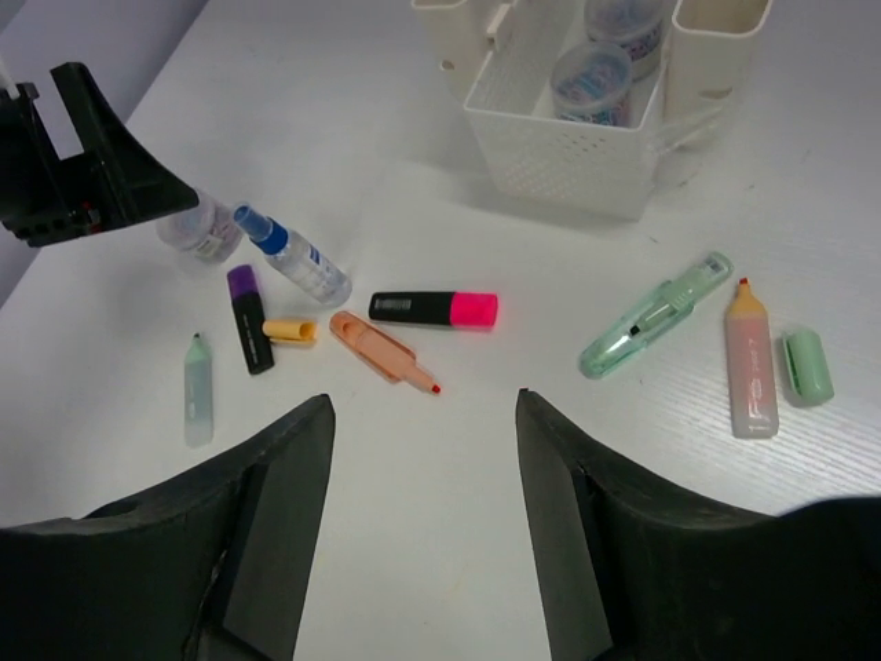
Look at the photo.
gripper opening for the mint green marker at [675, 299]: 2.6 centimeters
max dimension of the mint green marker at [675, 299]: 12.3 centimeters
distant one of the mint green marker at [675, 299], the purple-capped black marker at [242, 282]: the purple-capped black marker
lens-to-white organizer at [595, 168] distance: 36.3 centimeters
